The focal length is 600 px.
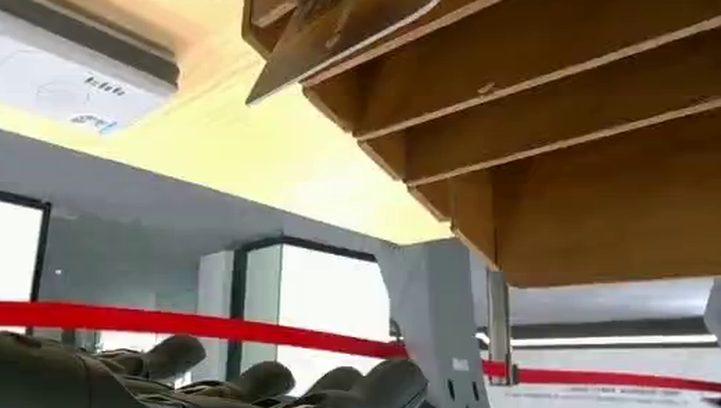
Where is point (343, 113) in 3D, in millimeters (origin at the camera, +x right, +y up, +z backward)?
(-6, 29, -195)

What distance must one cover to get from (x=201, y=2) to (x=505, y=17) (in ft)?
0.603

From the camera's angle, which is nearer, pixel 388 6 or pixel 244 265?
pixel 388 6

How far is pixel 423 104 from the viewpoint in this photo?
18.1 cm

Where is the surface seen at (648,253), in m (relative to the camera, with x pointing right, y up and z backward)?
(0.091, -0.016, -0.207)

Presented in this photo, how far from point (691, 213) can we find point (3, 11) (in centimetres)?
29.6

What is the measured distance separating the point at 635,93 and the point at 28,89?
0.980 feet

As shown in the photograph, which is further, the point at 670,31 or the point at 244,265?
the point at 244,265

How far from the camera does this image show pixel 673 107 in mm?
160

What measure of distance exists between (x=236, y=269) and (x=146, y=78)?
370.8 centimetres

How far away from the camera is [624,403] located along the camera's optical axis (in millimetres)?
6445

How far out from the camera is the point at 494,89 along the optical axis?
0.167 m

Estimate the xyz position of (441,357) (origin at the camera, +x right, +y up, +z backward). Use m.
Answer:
(0.193, -0.377, -1.500)

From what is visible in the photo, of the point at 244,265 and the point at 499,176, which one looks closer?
the point at 499,176

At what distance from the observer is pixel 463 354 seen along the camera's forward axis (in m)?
1.560

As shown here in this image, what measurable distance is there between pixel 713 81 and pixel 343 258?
150.28 inches

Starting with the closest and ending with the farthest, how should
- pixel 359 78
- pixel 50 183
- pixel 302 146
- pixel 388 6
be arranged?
pixel 388 6 → pixel 359 78 → pixel 302 146 → pixel 50 183

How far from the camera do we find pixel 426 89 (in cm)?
18.3

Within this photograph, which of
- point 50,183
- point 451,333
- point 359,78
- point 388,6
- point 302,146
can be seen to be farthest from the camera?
point 50,183

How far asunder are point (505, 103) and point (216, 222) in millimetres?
3413

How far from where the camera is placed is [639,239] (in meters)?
0.209

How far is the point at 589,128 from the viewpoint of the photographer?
0.172 meters

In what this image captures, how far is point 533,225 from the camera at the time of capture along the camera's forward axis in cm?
23.5
